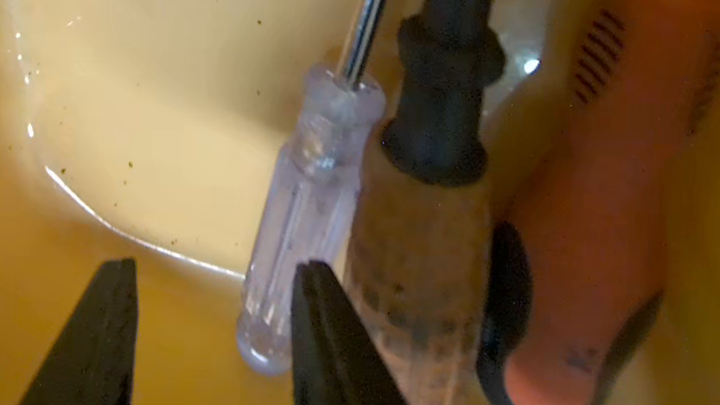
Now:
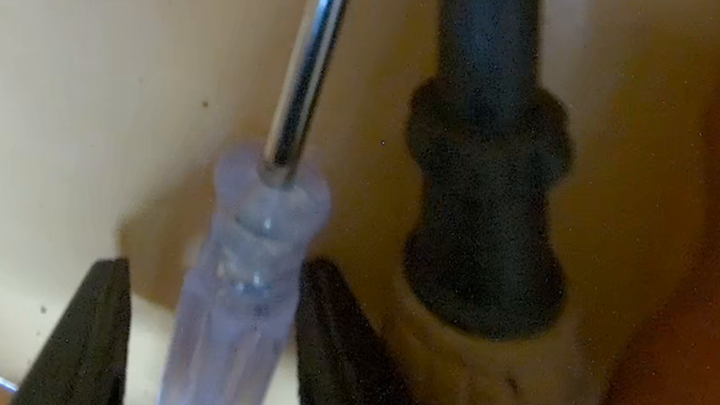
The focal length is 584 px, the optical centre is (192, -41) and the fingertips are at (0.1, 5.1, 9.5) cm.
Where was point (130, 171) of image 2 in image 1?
[202, 64]
